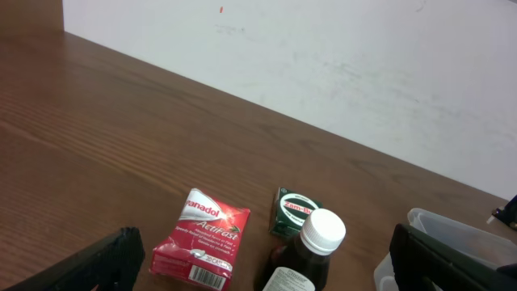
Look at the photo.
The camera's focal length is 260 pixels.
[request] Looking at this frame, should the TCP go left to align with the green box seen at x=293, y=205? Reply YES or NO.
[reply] NO.
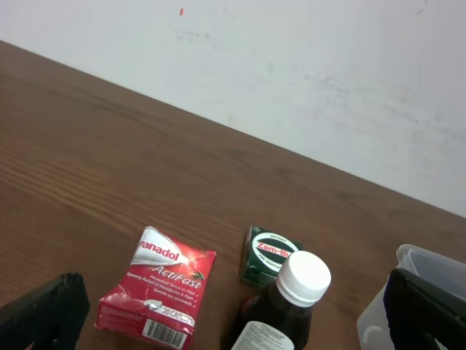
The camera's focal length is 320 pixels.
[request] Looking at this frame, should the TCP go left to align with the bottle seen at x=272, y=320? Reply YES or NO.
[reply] NO.
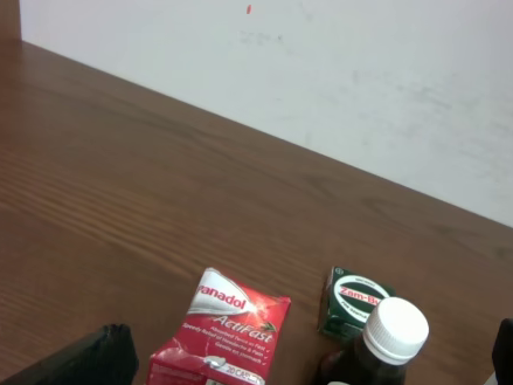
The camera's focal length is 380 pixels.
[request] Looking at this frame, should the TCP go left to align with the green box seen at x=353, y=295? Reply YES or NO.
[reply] NO.
